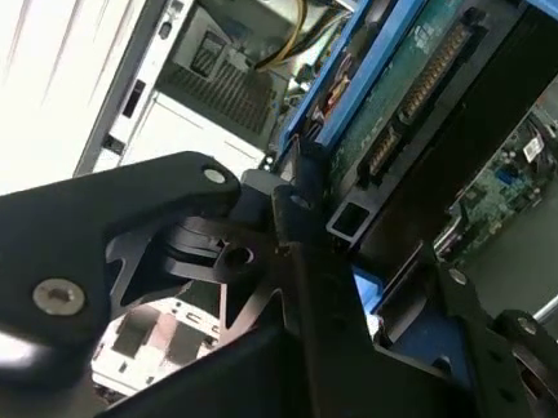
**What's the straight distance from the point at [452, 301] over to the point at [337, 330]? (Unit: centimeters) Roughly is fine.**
4

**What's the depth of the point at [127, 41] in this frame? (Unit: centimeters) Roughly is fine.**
30

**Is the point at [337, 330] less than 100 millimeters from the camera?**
yes

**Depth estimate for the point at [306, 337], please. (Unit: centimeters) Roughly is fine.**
8

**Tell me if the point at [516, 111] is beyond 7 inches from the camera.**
no

